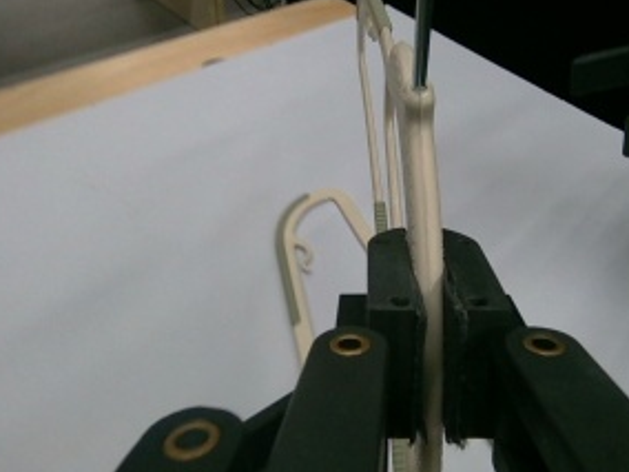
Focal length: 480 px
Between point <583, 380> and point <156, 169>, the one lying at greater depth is point <156, 169>.
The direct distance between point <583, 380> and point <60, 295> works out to 322 millimeters.
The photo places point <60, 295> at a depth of 318 millimeters.
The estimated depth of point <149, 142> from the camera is 418 millimeters.
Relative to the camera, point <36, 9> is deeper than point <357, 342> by 1679 millimeters.
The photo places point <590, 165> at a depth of 434 millimeters.
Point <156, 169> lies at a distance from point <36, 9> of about 1733 millimeters.
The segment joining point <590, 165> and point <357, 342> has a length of 452 millimeters.
